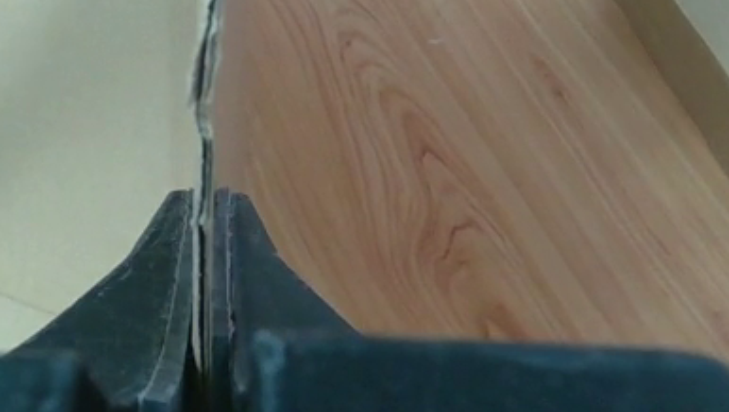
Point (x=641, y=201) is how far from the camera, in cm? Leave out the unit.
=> 39.6
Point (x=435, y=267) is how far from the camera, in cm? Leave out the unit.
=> 40.8
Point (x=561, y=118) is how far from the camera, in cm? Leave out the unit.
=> 40.6
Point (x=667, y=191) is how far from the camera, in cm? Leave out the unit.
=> 39.4
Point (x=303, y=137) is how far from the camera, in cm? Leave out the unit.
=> 42.7
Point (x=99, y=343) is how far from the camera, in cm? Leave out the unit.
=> 7.8
